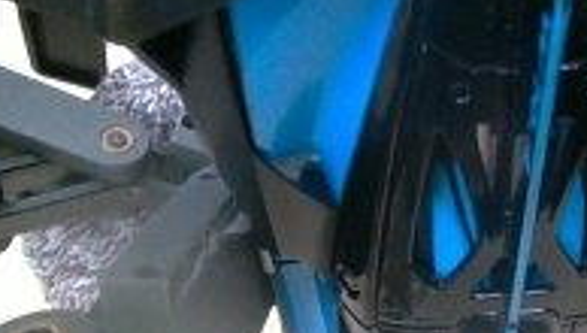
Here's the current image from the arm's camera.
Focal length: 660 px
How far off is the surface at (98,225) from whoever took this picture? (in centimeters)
about 14.4 cm

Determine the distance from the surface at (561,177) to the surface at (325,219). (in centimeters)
about 2.4 cm

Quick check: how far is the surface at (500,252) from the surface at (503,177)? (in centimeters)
about 0.9 cm

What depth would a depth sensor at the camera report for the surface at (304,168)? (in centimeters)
about 6.6 cm

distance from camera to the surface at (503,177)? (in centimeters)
about 6.2 cm

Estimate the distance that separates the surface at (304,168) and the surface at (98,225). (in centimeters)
about 8.8 cm

